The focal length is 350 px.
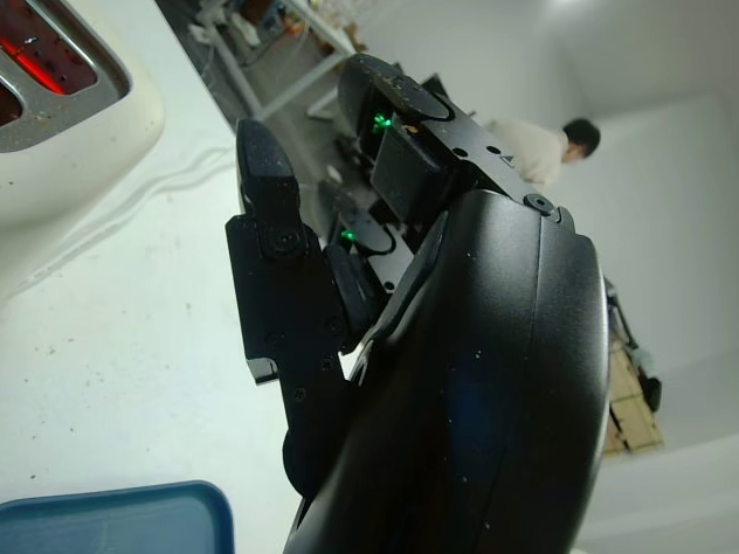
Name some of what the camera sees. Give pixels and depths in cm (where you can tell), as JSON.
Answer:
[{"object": "person", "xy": [545, 142]}, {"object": "toaster", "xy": [54, 126], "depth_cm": 10.4}, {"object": "tray", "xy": [114, 524], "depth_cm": 20.0}]

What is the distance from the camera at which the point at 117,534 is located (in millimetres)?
199

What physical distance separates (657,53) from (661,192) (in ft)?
3.785

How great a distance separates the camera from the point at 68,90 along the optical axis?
13.5 cm

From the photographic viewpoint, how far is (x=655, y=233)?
10.614 feet

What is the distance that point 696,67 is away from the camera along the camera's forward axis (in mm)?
2835

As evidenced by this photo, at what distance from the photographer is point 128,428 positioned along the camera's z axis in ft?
0.773

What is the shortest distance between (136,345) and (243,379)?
0.369 ft

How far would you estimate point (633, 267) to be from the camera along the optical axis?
3.330 metres

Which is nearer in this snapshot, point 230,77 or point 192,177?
point 192,177

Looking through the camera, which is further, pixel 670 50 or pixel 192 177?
pixel 670 50

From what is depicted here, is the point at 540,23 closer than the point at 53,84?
No

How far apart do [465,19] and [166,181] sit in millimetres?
3707

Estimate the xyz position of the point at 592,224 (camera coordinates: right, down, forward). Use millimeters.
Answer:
(2066, -484, 3322)

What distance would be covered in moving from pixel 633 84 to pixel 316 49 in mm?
2694

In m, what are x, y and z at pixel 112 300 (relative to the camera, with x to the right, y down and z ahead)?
(-0.195, 0.018, 0.260)

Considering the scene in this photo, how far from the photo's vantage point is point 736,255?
314.1 centimetres

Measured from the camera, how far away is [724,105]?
113.01 inches
